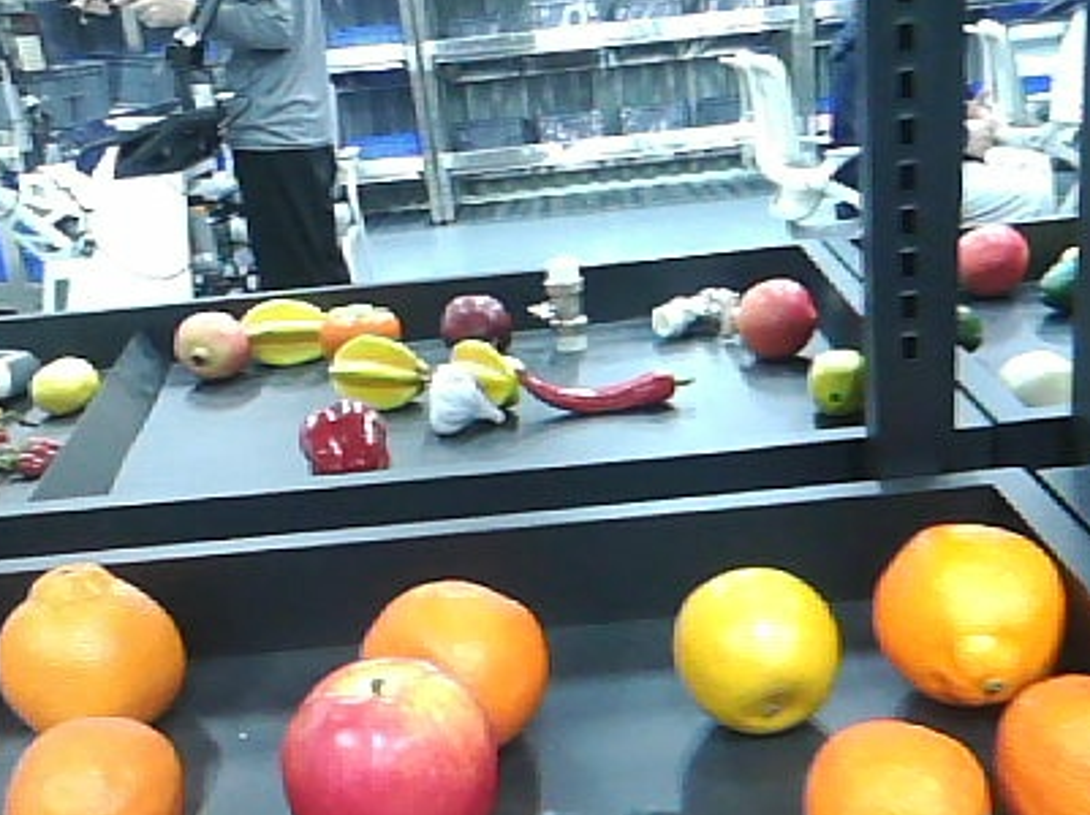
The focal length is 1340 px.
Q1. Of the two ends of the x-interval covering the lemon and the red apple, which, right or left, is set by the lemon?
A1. right

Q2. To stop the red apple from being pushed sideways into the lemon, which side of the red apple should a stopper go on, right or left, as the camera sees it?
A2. right

